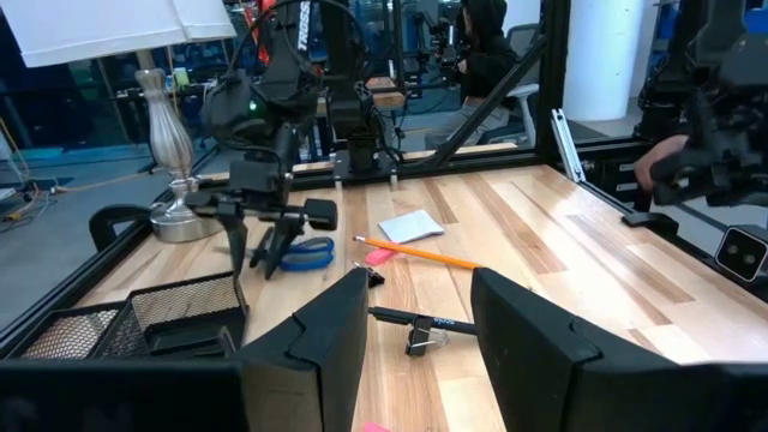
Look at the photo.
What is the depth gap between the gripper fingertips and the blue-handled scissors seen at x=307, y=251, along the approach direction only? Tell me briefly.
Something like 36.0 centimeters.

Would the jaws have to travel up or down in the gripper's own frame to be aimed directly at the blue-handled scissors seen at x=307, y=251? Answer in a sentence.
Move down.

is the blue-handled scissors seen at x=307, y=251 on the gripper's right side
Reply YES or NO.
NO

